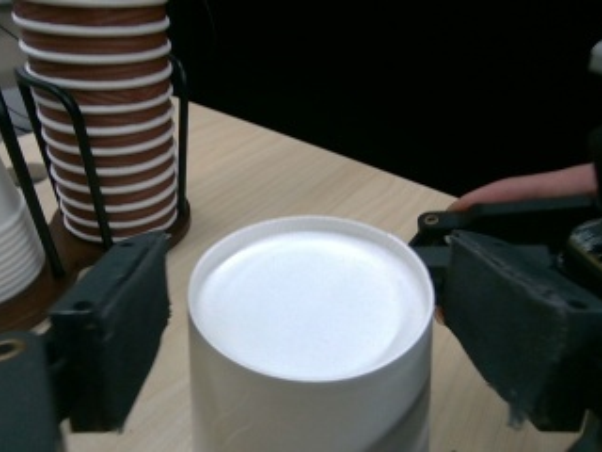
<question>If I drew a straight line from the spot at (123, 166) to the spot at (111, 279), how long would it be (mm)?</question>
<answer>About 205 mm.</answer>
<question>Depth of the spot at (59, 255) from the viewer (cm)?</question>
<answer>About 25.2 cm.</answer>
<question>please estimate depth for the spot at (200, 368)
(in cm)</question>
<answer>About 8.0 cm.</answer>
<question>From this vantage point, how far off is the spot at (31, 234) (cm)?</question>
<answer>About 24.3 cm.</answer>
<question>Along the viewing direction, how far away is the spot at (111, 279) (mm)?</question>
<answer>About 73 mm.</answer>
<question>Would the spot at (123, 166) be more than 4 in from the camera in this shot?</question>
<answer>Yes.</answer>
